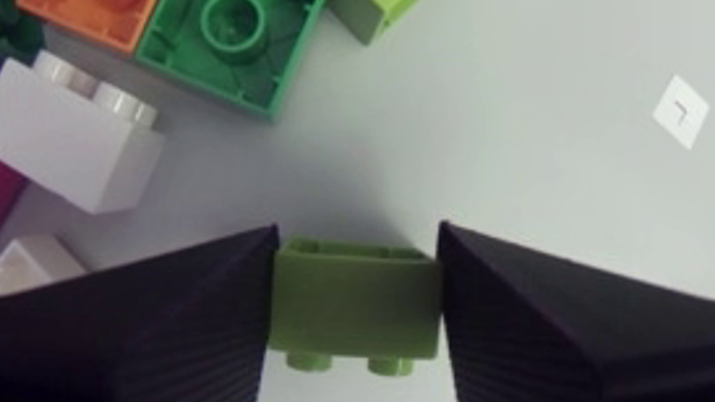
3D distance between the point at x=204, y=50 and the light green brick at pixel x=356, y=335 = 70 millimetres
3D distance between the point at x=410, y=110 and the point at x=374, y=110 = 9 millimetres
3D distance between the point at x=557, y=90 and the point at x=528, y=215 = 33 millimetres
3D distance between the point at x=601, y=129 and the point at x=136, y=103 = 112 millimetres
